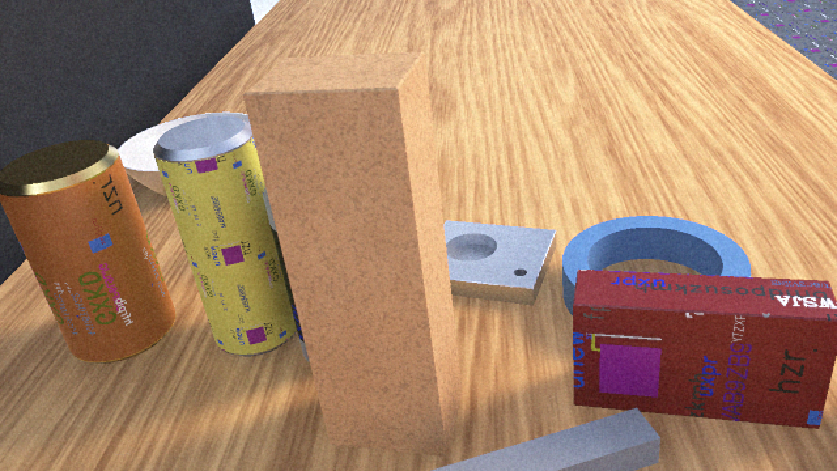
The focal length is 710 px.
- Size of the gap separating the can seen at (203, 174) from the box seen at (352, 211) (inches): 2.4 inches
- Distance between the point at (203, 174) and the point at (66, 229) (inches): 3.5 inches
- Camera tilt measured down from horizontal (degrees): 30°
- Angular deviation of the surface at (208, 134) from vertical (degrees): 90°
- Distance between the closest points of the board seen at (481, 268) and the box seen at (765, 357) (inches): 2.4 inches
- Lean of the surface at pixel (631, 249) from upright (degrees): 0°
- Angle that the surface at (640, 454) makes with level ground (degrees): 90°
